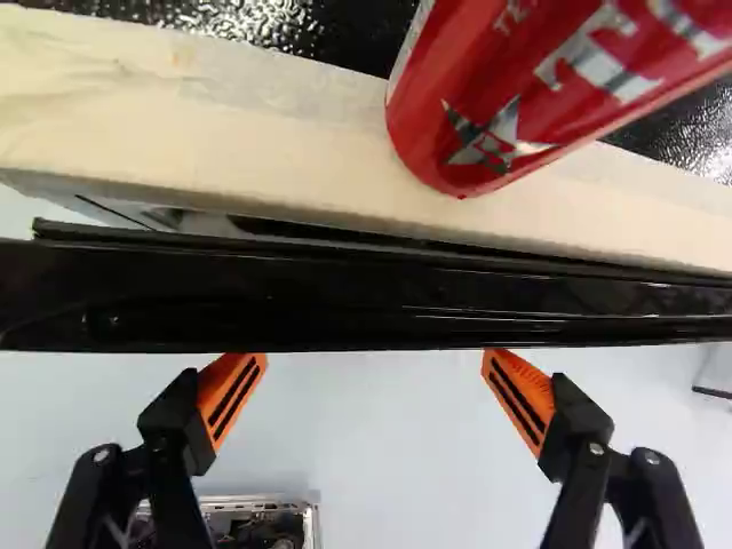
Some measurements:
the depth at point (124, 399) in centimetres? Answer: Approximately 72.6 cm
How far apart are point (432, 367) and point (307, 456) in real space, point to point in centimetres? Answer: Approximately 49.5 cm
which is deeper point (307, 456) or point (613, 525) Answer: Point (613, 525)
From this vantage point, how far off is point (630, 527) in centimetres? Answer: Approximately 9.3 cm
please estimate depth for point (432, 367)
In centimetres, please. Answer: Approximately 96.9 cm
